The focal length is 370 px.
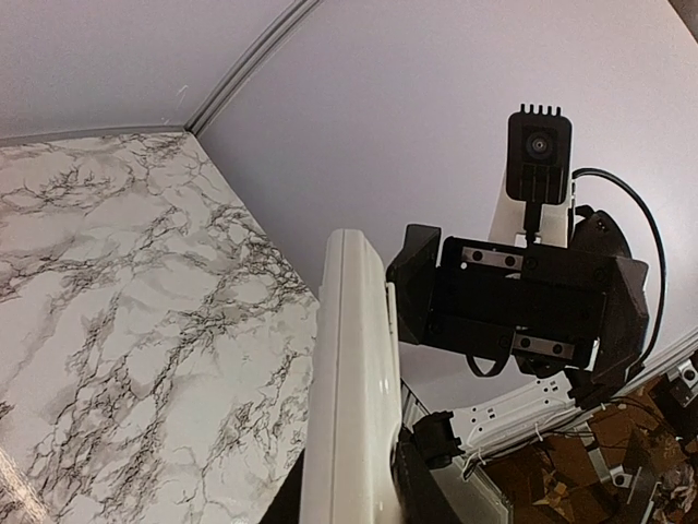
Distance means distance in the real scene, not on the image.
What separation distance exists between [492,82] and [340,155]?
31.5 centimetres

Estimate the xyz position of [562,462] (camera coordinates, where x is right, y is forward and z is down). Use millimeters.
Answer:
(1373, 1959, 1282)

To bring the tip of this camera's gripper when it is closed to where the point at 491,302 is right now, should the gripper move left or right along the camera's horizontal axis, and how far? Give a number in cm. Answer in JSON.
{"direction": "right", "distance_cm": 7.7}

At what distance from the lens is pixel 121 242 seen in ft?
1.42

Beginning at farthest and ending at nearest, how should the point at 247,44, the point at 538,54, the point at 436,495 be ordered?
the point at 247,44 > the point at 538,54 > the point at 436,495

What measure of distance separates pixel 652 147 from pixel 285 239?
0.76m

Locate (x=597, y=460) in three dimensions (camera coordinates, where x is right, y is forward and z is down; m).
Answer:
(0.565, 0.656, 0.446)

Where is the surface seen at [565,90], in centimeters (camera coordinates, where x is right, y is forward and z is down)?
(36.9, 52.4, -31.5)

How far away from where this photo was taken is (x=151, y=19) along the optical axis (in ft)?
1.29

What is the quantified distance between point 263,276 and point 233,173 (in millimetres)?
272

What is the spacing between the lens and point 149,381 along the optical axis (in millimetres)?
365

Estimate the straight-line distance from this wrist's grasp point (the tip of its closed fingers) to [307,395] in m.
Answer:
0.49

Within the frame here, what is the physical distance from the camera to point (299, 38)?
0.63 meters

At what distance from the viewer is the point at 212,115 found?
2.364ft

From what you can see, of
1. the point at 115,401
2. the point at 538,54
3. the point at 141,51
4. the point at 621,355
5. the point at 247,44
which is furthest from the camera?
the point at 247,44

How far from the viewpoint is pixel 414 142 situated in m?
0.64

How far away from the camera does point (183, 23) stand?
1.476 ft

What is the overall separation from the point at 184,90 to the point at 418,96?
44.8 cm

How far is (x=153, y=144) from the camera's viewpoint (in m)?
0.58

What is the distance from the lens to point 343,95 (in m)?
0.65

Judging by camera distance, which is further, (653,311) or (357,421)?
(653,311)

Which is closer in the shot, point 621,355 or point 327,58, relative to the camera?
point 621,355

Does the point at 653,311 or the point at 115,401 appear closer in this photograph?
the point at 115,401

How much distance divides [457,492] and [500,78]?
2.761ft

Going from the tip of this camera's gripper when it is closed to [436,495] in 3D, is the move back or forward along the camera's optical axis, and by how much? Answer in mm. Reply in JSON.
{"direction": "back", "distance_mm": 27}

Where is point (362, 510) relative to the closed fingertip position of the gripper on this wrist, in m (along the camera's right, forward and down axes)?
(0.000, -0.039, -0.011)

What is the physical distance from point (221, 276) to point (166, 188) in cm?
18.4
